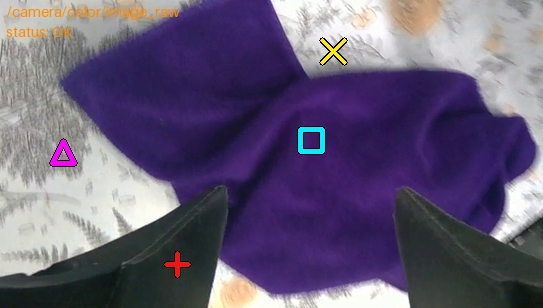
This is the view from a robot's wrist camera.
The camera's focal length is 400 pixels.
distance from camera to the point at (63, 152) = 26 centimetres
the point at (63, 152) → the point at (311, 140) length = 15 centimetres
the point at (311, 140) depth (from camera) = 26 centimetres
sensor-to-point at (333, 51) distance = 28 centimetres
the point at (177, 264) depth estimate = 10 centimetres
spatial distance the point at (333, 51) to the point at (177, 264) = 21 centimetres
